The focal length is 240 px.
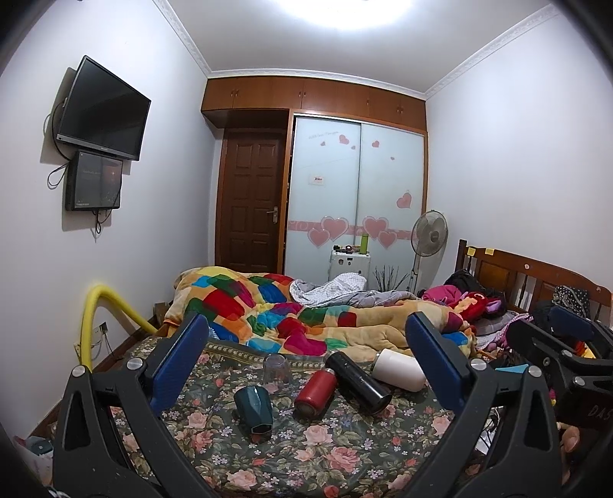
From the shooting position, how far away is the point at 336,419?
38.8 centimetres

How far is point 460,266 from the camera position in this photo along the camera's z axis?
159.9 cm

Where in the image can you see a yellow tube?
(87, 319)

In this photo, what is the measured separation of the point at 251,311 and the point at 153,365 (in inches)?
38.02

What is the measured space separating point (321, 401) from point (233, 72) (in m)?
2.866

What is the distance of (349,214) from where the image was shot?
2356 mm

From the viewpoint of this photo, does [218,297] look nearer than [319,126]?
Yes

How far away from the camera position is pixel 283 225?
7.595 feet

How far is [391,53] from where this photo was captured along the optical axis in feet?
4.830

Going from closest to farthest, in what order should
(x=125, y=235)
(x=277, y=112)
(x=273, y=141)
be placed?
(x=125, y=235) → (x=277, y=112) → (x=273, y=141)

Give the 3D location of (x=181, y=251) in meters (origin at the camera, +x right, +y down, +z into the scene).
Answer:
(-1.265, 0.045, 2.139)

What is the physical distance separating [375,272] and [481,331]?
1484 mm

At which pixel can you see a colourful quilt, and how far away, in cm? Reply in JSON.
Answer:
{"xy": [290, 310], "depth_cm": 103.2}

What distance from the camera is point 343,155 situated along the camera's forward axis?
2.267 meters

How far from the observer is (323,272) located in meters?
2.420

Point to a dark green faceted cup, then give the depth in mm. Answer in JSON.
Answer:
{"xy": [253, 413], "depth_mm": 342}

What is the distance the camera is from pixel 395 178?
2310 mm

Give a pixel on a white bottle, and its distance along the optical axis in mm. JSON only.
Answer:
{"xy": [398, 370], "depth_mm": 461}

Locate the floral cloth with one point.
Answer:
[345,452]

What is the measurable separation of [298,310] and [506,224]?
1441 millimetres

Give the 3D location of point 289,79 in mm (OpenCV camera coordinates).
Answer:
(-196, -1799, 2069)

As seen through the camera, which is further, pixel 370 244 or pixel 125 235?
pixel 370 244

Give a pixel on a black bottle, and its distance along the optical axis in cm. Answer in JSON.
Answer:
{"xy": [358, 381], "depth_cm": 44.2}
